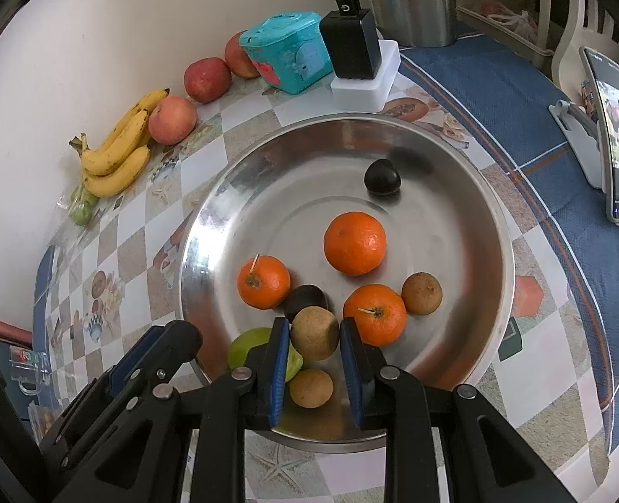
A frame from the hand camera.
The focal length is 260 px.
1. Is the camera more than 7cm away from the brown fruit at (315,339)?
yes
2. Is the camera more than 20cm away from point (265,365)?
no
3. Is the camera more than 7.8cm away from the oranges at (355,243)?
yes
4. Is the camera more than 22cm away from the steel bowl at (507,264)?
no
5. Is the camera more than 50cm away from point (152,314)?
no
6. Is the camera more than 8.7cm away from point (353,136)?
yes
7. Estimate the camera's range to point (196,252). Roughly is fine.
19cm
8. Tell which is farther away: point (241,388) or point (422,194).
point (422,194)
